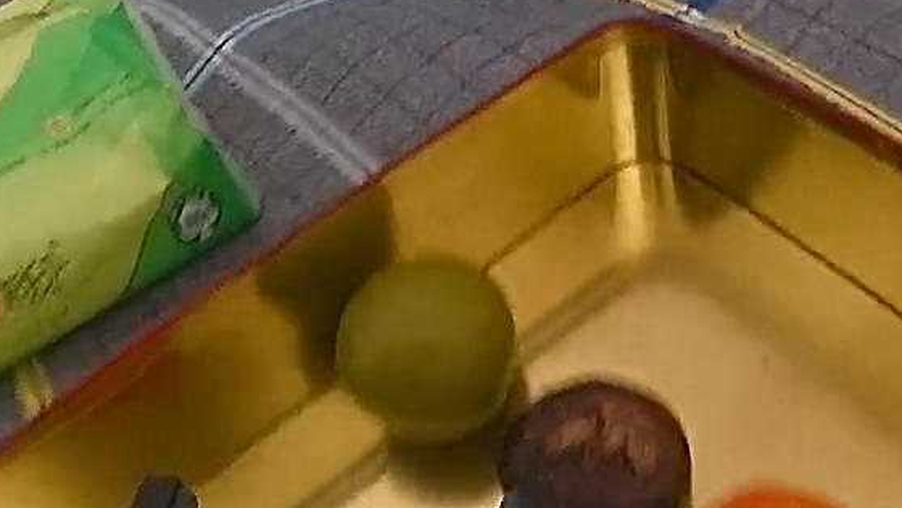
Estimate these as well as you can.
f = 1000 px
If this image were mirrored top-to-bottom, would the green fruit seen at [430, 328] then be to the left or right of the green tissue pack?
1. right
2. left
1
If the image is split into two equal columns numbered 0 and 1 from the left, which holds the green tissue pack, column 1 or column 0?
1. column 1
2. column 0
2
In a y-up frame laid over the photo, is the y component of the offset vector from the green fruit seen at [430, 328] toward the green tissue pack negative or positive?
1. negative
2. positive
2
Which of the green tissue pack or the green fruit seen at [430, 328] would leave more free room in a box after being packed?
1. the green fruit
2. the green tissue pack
1
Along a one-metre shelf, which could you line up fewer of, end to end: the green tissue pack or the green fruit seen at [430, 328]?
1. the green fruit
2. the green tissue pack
2
